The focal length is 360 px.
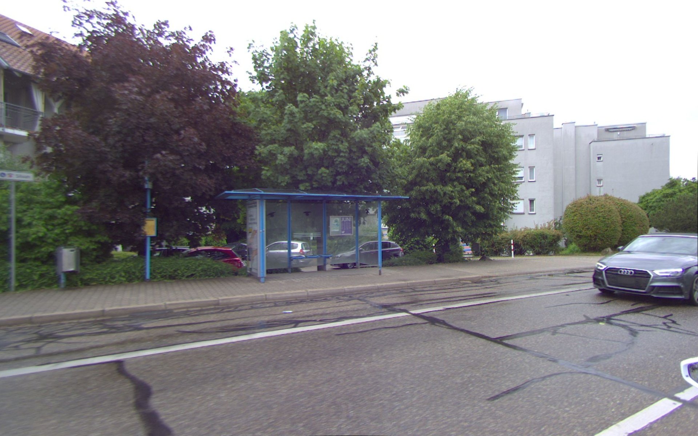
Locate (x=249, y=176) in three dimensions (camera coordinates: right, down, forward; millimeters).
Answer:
(-3524, -1466, 12315)

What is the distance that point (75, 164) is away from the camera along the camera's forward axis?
9.10m

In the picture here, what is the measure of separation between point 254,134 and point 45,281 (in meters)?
6.48

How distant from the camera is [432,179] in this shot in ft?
48.0

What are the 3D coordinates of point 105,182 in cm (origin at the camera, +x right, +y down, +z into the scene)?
(-632, -95, 919)

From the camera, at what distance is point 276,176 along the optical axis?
10.8m

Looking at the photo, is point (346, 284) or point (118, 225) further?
point (118, 225)

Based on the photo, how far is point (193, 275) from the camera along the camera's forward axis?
10.3 meters

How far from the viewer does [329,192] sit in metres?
10.2

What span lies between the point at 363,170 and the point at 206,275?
556 cm

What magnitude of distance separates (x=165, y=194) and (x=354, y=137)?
5.35 metres

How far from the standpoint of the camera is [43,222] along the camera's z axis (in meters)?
8.41

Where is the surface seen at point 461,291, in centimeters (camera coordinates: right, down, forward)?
(255, 159, 831)

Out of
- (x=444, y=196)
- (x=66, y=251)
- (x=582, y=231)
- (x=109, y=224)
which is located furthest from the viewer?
(x=582, y=231)

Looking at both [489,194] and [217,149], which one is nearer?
[217,149]

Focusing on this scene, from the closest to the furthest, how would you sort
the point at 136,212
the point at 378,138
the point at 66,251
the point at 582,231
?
1. the point at 66,251
2. the point at 136,212
3. the point at 378,138
4. the point at 582,231

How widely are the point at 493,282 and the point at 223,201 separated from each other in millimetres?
8547

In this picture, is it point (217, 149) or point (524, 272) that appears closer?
point (217, 149)

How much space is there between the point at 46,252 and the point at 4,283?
95cm

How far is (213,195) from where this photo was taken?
12.1 m

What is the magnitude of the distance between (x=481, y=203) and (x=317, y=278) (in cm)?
850

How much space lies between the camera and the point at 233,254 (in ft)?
45.1

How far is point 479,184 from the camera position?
49.3 ft
